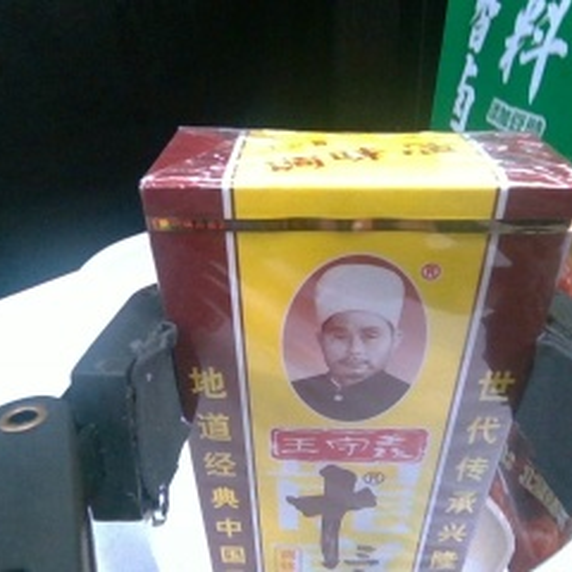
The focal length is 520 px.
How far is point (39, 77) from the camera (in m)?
0.958
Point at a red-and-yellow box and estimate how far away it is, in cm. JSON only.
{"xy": [363, 249], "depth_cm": 7.7}
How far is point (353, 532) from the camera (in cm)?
11.4
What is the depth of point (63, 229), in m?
1.119
